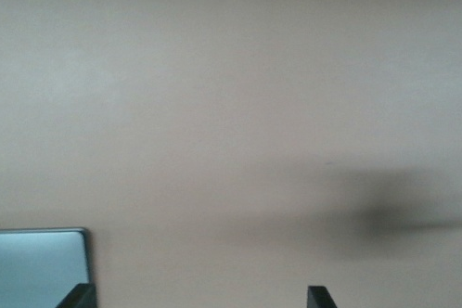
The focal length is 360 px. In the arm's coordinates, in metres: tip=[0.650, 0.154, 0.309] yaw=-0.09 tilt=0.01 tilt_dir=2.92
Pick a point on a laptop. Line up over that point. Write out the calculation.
Laptop: at (8, 281)
Spot straight below the gripper: (221, 180)
Error right in the picture ≈ -0.293 m
Error up in the picture ≈ -0.134 m
Picture right, in the arm's axes = (cos(yaw), sin(yaw)) = (cos(-0.09), sin(-0.09)) = (0.996, -0.090)
Picture up, in the arm's axes = (-sin(yaw), cos(yaw)) = (0.090, 0.996)
Move = error right × picture right + error up × picture up = -0.293 × (0.996, -0.090) + (-0.134) × (0.090, 0.996) = (-0.304, -0.107) m
New position = tip + move = (0.650, 0.154) + (-0.304, -0.107) = (0.346, 0.047) m
Length of the move = √((-0.304)² + (-0.107)²) = 0.322 m
Lined up before the move (within 0.02 m)? 0.322 ≥ 0.02, so no
